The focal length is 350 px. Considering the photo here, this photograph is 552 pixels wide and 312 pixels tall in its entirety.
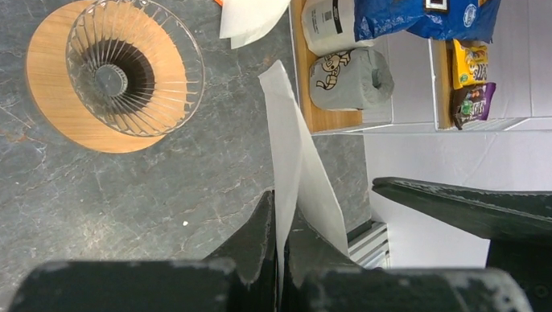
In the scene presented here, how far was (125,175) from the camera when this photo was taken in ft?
1.399

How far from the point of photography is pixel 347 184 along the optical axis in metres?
0.748

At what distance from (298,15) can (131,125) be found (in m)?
0.432

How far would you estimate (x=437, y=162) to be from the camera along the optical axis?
0.735m

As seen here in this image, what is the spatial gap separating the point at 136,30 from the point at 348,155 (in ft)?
1.793

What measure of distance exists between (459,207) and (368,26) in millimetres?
373

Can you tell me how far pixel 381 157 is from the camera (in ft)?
2.694

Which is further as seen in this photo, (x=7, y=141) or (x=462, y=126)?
(x=462, y=126)

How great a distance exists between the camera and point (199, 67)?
28.4 centimetres

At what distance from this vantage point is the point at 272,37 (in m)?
0.590

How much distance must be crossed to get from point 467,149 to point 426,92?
142 millimetres

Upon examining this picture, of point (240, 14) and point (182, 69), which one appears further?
point (240, 14)

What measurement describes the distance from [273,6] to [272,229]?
0.447 metres

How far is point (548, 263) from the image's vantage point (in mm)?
144

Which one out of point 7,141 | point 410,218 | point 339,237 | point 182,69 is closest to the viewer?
point 339,237

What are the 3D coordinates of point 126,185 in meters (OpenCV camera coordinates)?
(-0.182, 0.036, 0.427)

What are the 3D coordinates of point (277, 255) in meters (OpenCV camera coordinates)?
(0.000, 0.025, 0.086)

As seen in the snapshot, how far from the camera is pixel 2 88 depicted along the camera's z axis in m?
0.342

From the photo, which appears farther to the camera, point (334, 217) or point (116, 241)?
point (116, 241)

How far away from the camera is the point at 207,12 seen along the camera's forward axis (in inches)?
19.70

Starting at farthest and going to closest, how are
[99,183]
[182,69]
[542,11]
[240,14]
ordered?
[542,11] → [240,14] → [99,183] → [182,69]

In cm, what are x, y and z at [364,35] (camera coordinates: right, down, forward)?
(11.5, -15.7, 44.9)

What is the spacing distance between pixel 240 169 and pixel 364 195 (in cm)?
37.1
